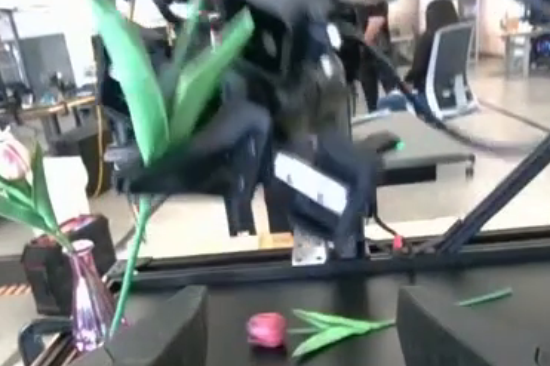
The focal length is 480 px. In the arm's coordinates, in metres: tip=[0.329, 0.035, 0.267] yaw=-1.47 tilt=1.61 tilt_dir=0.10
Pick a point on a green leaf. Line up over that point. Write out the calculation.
Green leaf: at (200, 77)
Where the gripper would land: below the picture
Offset right in the picture ≈ -0.037 m
Offset up in the picture ≈ 0.163 m
Picture right, in the arm's axes = (cos(yaw), sin(yaw)) = (cos(-1.47), sin(-1.47)) = (0.101, -0.995)
Picture up, in the arm's axes = (-sin(yaw), cos(yaw)) = (0.995, 0.101)
Move = offset right × picture right + offset up × picture up = -0.037 × (0.101, -0.995) + 0.163 × (0.995, 0.101) = (0.158, 0.053) m
New position = tip + move = (0.329, 0.035) + (0.158, 0.053) = (0.487, 0.088) m
Length of the move = √(0.158² + 0.053²) = 0.167 m
Lined up to begin with (within 0.02 m)? 0.167 ≥ 0.02, so no
